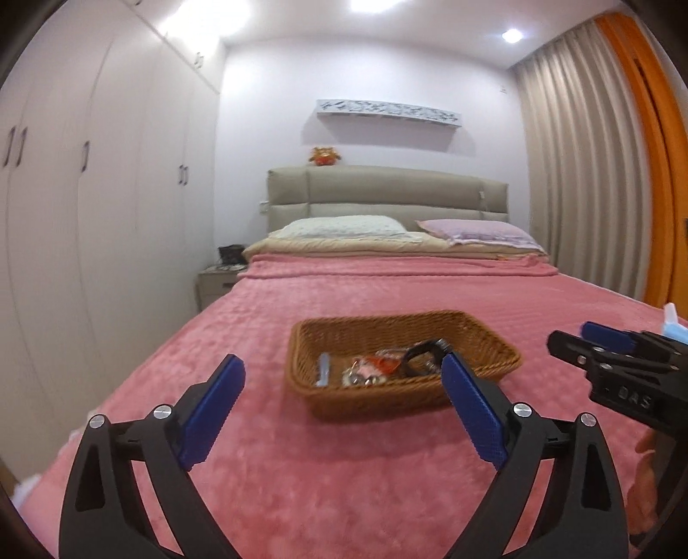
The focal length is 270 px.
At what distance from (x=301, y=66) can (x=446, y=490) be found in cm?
255.9

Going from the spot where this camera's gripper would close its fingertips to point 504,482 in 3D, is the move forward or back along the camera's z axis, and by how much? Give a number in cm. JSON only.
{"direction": "back", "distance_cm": 8.8}

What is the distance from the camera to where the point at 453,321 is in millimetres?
425

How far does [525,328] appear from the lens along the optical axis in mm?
486

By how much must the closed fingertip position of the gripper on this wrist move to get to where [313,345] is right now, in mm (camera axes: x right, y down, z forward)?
(-47, 59, 267)

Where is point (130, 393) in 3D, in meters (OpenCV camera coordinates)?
(-0.303, 0.154, 0.259)

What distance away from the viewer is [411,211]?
5.789 feet

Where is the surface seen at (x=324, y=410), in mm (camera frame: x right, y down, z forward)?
(-21, 135, 263)

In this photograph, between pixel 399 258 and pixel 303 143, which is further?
pixel 303 143

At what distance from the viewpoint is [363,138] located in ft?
6.05

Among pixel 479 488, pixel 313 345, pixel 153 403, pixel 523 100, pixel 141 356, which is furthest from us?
pixel 523 100

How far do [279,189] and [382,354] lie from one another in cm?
162.7

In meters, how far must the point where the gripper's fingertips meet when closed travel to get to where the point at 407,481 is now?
0.16

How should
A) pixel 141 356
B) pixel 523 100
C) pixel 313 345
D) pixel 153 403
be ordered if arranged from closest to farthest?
pixel 153 403 → pixel 313 345 → pixel 141 356 → pixel 523 100

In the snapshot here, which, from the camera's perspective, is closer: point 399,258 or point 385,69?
point 399,258

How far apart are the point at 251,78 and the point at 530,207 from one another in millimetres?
2807

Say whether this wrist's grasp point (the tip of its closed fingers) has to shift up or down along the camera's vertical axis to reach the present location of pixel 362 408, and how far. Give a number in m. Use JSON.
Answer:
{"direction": "down", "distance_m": 0.099}

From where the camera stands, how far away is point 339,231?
1.30 metres

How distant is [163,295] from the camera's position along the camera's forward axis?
1.25 meters

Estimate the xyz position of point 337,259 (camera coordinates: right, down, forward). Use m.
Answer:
(-0.032, -0.118, 1.217)

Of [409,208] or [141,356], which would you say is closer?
[141,356]

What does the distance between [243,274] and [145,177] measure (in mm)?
819

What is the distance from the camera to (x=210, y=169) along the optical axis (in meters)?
1.76

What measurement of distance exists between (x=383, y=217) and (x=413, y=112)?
1.07 meters

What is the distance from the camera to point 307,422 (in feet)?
0.87

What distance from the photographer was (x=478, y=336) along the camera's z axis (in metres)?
0.36

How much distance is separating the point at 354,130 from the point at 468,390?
213.8cm
